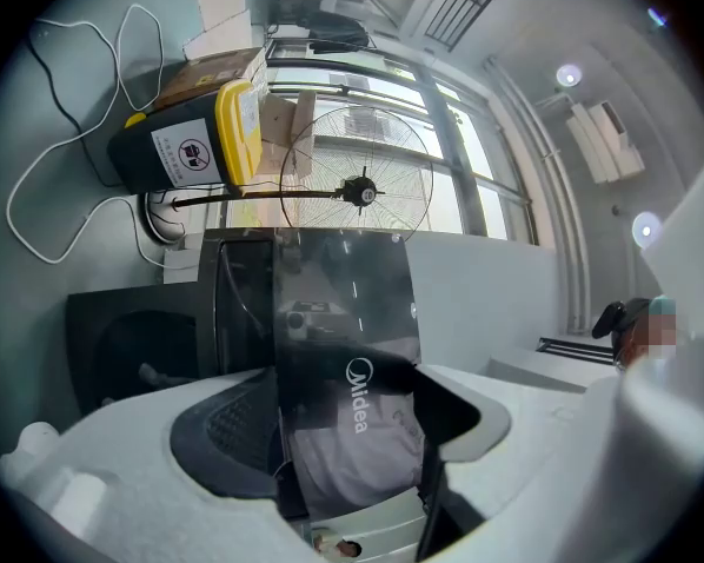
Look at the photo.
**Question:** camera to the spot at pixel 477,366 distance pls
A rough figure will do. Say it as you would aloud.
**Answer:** one hundred thirty-six centimetres

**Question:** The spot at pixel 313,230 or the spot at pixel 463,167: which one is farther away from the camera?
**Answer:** the spot at pixel 463,167

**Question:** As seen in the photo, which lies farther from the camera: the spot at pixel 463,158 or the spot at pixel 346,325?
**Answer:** the spot at pixel 463,158

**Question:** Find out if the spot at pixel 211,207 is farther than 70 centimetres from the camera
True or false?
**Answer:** true

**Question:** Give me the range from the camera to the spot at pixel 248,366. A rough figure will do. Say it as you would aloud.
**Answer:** eight centimetres

